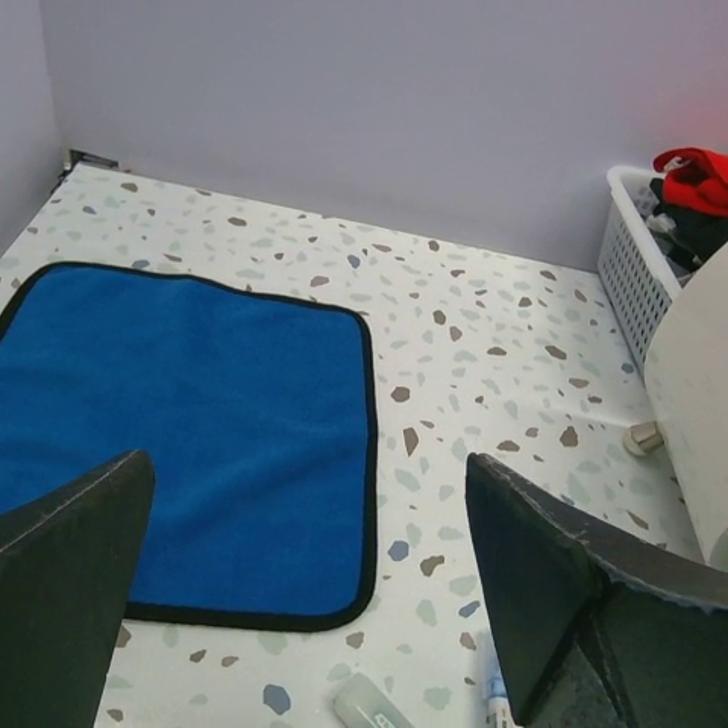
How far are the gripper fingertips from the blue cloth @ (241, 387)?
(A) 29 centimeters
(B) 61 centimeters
(A) 29 centimeters
